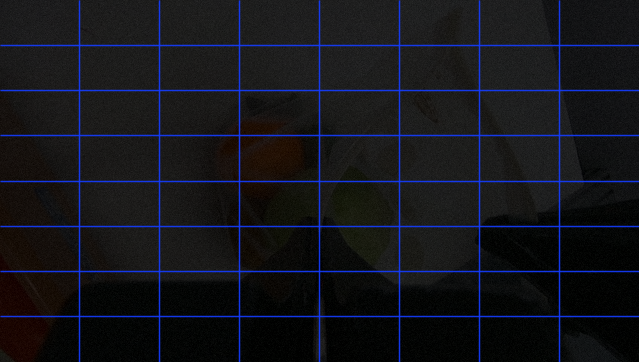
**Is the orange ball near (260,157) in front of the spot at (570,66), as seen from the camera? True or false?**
True

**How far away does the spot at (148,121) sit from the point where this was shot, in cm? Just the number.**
31.7

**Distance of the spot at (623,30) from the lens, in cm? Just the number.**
47.3

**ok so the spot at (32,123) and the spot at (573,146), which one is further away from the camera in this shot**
spot at (573,146)

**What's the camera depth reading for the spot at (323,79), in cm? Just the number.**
37.9

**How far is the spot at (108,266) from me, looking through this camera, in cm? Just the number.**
29.4

